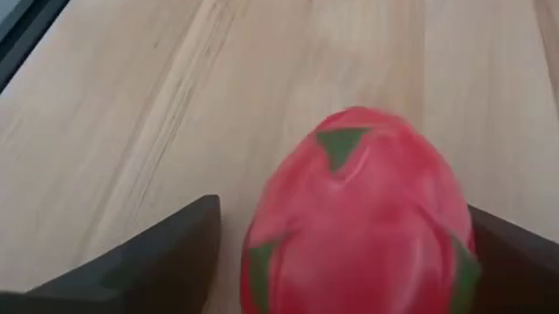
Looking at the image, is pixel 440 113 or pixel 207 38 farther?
pixel 207 38

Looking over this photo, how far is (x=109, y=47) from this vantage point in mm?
144

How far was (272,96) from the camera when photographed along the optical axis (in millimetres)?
130

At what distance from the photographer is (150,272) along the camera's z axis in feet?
0.22

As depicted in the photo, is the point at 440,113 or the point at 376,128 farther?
the point at 440,113

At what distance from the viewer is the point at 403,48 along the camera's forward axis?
138mm

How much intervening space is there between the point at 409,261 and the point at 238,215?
0.06m

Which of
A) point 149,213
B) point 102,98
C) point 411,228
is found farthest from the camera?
point 102,98

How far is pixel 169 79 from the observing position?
13.5cm

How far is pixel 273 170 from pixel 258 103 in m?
0.03

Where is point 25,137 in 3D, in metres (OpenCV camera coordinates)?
(-0.081, -0.006, 0.125)

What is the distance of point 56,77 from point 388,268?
13.0 centimetres

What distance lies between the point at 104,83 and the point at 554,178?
149mm

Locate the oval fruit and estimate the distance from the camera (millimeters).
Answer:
(357, 235), 70 millimeters

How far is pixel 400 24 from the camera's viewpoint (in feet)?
0.47

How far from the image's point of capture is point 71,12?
0.15m

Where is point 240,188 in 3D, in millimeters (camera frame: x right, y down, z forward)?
(-11, 9, 114)

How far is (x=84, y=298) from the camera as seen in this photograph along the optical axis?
5.4 cm
